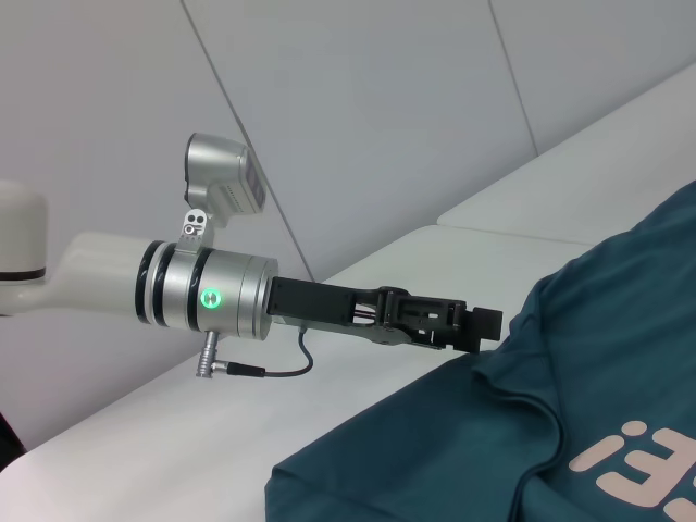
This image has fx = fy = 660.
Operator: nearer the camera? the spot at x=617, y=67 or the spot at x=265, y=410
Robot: the spot at x=265, y=410
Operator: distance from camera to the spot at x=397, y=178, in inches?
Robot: approximately 35.7 in
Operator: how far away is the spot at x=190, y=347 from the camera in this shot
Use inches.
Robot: approximately 32.7 in
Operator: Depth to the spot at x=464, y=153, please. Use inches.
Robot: approximately 36.9 in
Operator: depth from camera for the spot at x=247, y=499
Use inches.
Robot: approximately 18.9 in
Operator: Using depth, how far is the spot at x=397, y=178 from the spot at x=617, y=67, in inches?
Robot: approximately 15.4 in
